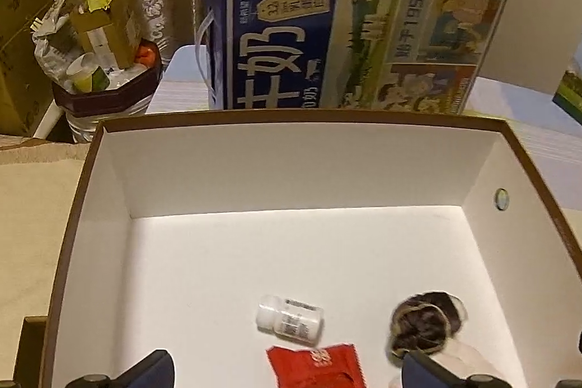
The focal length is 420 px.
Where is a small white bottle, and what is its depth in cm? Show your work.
Position in the image: (289, 320)
Edge pixels: (257, 311), (322, 329)
Size in the image = sqrt((322 - 257)^2 + (329 - 311)^2) = 67 px
True size ≈ 5.1 cm
Depth = focal length * true size / size in the image = 420 * 5.1 / 67 = 32.0 cm
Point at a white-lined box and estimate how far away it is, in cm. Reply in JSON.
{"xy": [106, 214], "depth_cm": 30.1}
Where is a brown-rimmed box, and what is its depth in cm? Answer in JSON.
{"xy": [75, 214], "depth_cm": 23.9}
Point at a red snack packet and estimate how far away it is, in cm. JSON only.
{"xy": [319, 376], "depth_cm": 28.6}
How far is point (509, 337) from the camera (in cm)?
33.5
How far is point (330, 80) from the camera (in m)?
0.363
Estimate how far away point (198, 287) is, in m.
0.345
